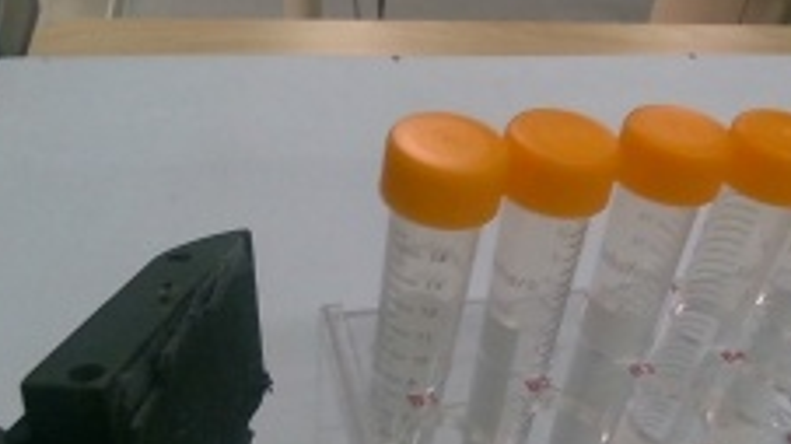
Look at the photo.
- What does the orange cap @ (442, 183) measure across? Give it in m.
- About 0.020m.
